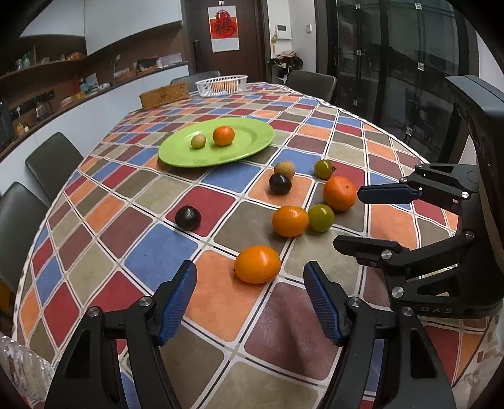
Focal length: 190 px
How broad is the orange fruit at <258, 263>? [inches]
1.5 inches
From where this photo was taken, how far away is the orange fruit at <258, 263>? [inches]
5.8 inches
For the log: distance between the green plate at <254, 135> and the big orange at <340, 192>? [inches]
8.8 inches
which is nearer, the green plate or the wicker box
the green plate
